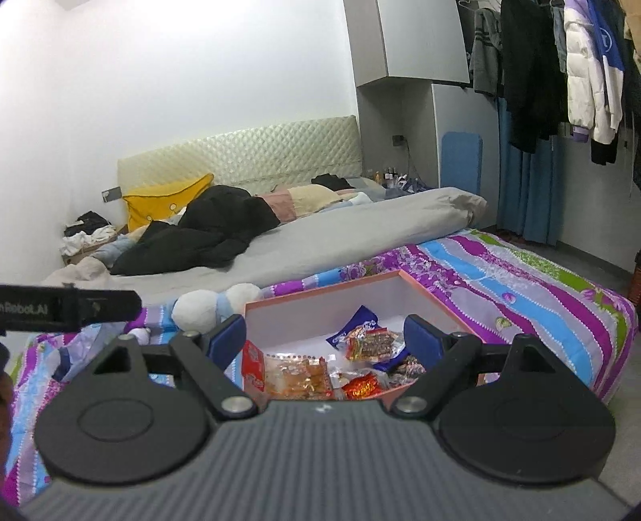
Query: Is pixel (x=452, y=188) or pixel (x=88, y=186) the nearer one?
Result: pixel (x=452, y=188)
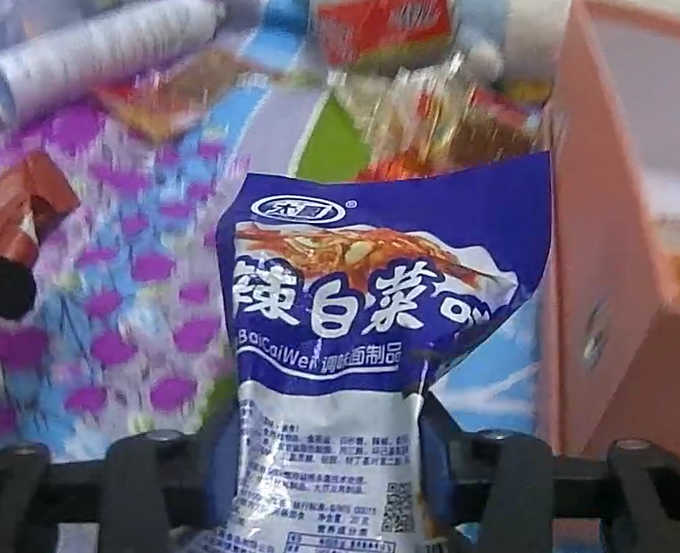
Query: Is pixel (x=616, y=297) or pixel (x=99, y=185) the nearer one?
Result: pixel (x=616, y=297)
